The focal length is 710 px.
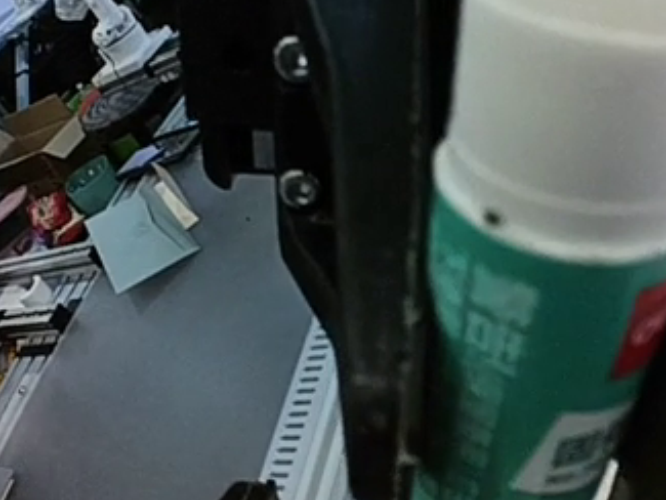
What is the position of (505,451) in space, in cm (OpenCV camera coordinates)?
(1.3, 1.6, 5.3)

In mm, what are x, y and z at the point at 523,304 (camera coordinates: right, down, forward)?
(12, 4, 44)

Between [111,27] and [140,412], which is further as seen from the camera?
[111,27]

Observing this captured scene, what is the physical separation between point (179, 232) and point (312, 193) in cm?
75.5

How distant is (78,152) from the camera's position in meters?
2.696

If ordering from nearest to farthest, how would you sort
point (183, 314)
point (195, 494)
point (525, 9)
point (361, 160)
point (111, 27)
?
point (525, 9)
point (361, 160)
point (195, 494)
point (183, 314)
point (111, 27)

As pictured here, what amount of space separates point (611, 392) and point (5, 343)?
3.149ft

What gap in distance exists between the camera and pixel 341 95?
0.212ft

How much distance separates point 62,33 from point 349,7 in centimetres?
373.9

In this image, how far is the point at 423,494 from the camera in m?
0.064

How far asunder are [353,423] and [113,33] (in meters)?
1.487

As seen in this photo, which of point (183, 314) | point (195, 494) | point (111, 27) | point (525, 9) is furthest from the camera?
point (111, 27)

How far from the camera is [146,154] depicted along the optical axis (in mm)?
1062

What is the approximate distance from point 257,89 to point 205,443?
507mm

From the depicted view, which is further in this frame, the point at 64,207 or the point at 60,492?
the point at 64,207

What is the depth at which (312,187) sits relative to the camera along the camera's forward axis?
0.353 feet

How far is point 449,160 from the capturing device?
0.152ft

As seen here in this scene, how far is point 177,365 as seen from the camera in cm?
67.5

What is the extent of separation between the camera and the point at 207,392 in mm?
626

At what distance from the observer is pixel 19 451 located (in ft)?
2.300

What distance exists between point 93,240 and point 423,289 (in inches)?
35.45

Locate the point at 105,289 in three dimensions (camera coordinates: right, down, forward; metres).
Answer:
(-0.280, 0.053, 0.846)

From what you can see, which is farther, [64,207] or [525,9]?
[64,207]
